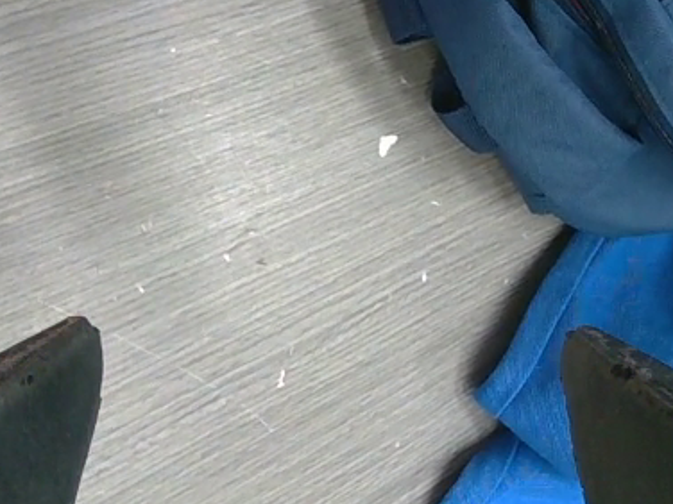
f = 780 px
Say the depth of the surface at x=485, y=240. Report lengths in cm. Approximately 36.0 cm.
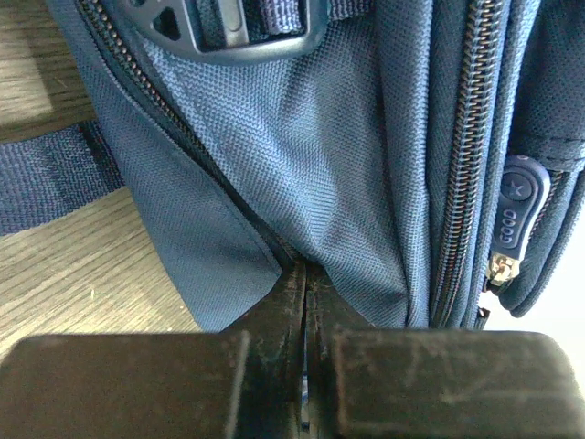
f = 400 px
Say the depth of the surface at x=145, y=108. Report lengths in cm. Approximately 10.0 cm.
